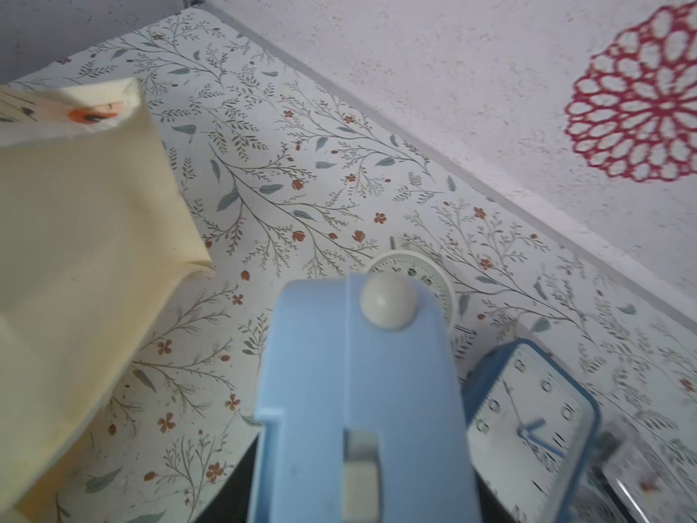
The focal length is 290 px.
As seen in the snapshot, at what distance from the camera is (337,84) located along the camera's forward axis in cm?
49.3

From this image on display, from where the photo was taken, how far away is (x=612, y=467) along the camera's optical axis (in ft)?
0.910

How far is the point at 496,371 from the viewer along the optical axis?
27.8cm

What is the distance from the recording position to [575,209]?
409 mm

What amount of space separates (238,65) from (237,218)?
0.929 ft

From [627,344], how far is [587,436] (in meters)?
0.161

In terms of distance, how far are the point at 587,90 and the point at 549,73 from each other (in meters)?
0.044

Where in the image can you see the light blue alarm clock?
(360, 385)

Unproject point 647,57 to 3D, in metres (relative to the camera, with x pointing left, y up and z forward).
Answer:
(-0.292, 0.185, 0.275)

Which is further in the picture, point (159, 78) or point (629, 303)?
point (159, 78)

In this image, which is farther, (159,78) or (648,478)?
(159,78)

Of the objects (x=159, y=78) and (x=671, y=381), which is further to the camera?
(x=159, y=78)

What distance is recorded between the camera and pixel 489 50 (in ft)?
1.147

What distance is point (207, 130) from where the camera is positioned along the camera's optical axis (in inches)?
16.27

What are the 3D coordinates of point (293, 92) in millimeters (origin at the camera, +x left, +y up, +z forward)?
(89, 255, 471)

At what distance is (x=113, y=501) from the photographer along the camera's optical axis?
23.7cm

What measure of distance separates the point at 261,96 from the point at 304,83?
0.256ft

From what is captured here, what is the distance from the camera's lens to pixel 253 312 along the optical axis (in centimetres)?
31.3
